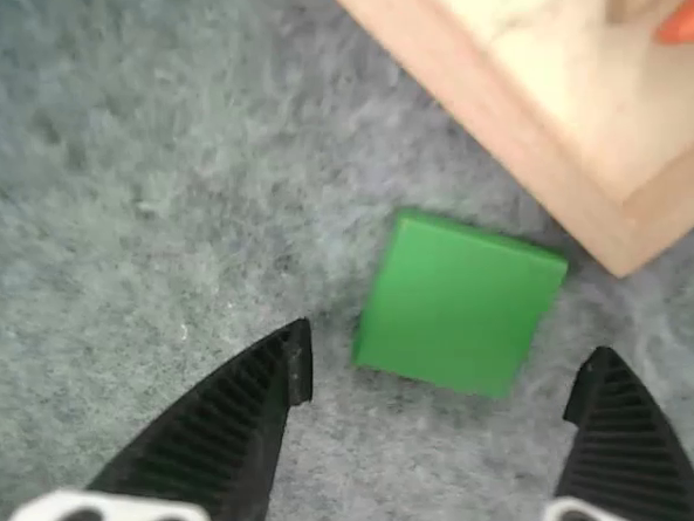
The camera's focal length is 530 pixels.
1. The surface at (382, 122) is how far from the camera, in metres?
0.112 m
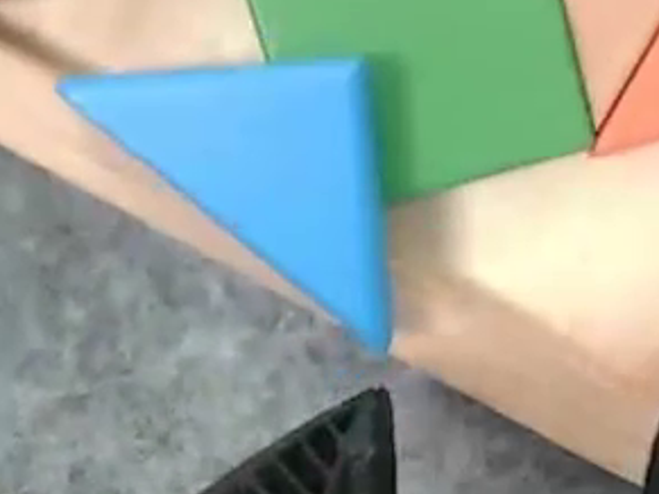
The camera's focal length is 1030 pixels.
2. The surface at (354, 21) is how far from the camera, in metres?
0.124 m
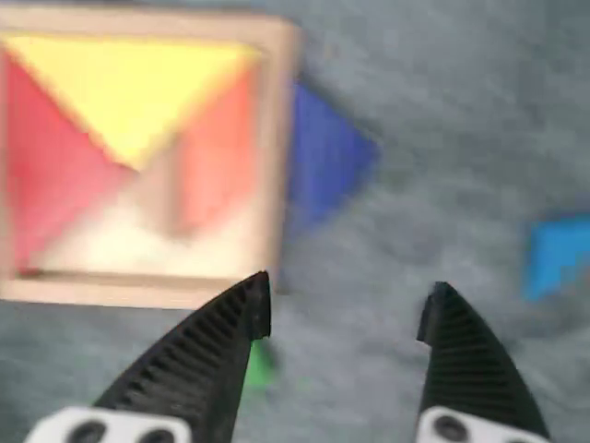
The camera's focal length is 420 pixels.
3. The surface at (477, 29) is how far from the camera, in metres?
0.162 m
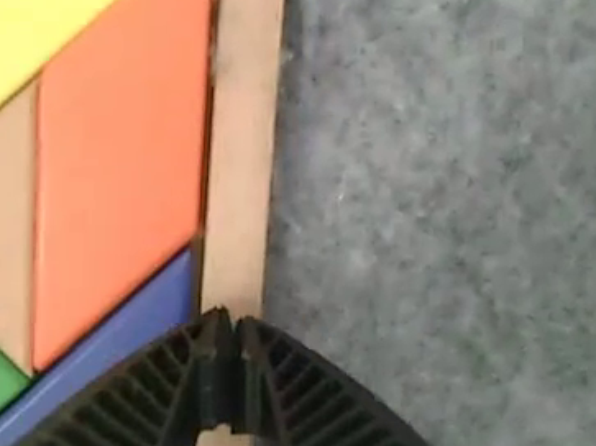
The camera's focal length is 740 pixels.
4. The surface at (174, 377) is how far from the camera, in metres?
0.110 m
